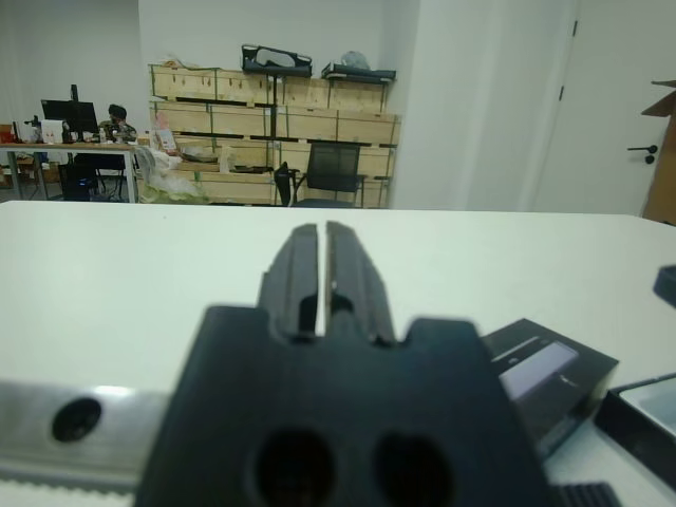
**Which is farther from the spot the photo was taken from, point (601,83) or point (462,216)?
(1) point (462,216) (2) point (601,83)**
(2) point (601,83)

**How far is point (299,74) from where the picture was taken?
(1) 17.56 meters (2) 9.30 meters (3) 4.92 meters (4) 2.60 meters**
(4) 2.60 meters

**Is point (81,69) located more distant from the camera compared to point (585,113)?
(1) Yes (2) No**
(1) Yes

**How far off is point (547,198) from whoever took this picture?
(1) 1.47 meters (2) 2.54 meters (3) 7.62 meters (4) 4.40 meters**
(2) 2.54 meters

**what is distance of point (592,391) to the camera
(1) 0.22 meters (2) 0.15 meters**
(2) 0.15 meters

